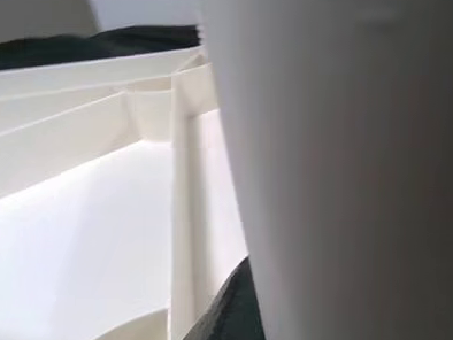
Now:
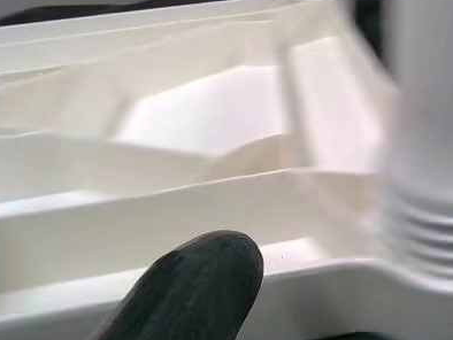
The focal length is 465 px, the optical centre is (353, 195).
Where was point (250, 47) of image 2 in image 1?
[146, 121]
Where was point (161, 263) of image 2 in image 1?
on the gripper
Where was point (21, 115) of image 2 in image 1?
out of view
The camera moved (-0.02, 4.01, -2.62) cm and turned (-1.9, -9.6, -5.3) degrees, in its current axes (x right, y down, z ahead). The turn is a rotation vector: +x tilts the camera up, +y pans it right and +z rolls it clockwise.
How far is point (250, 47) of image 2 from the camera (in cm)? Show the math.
In image 1: (146, 121)
Lens distortion: small
Corrected for the turn = (146, 121) rotated by (1.9, 9.6, 5.3) degrees = (240, 95)
Disparity in y = 95 - 47 = 48 px
Pixels from centre = 95 - 195 = -100 px
Depth = (focal length * move down - pixels from centre * move ahead) / disparity = (465 * 4.01 - (-100) * (-2.62)) / 48 = (1864.65 - 262) / 48 = 1602.65 / 48 = 33.4 cm
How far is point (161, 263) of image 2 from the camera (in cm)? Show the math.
In image 1: it moves with the camera, so can't triangulate
Estimated depth: about 7.5 cm
